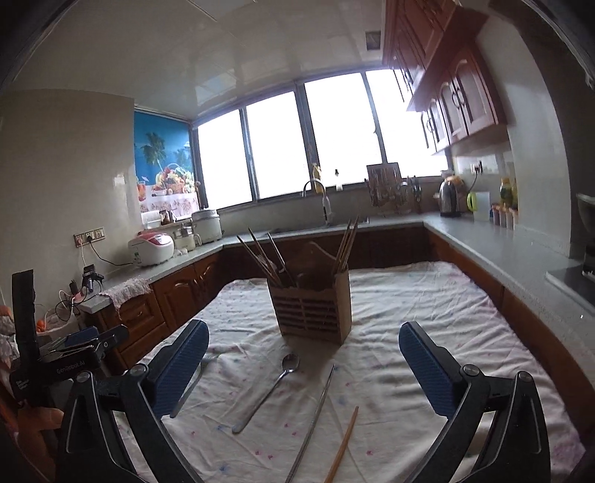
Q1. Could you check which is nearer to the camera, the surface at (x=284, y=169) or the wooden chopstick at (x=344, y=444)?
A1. The wooden chopstick at (x=344, y=444)

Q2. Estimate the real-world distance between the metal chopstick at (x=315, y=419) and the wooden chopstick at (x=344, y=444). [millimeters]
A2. 60 mm

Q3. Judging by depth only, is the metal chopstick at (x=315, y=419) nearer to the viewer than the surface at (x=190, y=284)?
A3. Yes

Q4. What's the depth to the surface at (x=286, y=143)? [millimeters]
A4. 2126 mm

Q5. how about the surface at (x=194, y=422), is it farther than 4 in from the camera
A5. Yes

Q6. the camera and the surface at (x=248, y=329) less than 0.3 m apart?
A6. No

